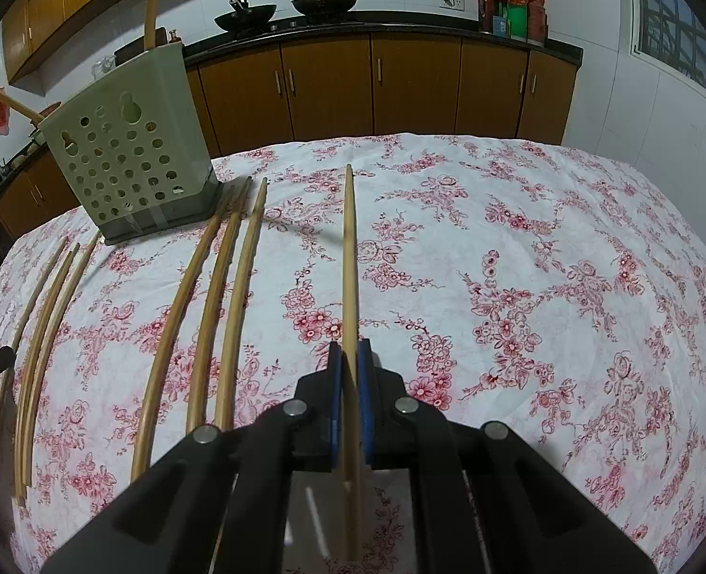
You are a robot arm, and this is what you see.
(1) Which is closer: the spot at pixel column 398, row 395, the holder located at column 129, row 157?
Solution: The spot at pixel column 398, row 395
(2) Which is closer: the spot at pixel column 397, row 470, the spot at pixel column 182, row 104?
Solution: The spot at pixel column 397, row 470
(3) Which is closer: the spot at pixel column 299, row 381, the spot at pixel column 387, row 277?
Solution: The spot at pixel column 299, row 381
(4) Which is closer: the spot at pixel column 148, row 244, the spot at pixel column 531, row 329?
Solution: The spot at pixel column 531, row 329
